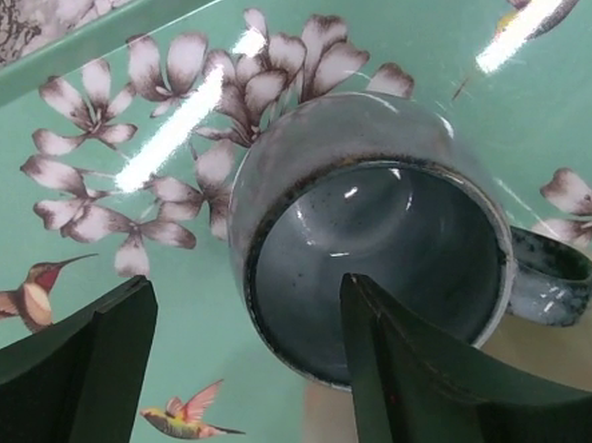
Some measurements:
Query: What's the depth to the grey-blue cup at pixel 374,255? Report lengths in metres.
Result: 0.233 metres.
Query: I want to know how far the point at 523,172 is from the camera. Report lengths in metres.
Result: 0.235 metres.
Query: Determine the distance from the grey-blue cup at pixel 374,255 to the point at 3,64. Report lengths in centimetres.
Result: 18.2 centimetres.
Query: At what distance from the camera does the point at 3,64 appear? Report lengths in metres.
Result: 0.219 metres.
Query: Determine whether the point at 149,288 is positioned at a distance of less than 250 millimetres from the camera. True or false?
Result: True.
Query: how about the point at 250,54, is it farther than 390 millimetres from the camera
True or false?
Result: False.
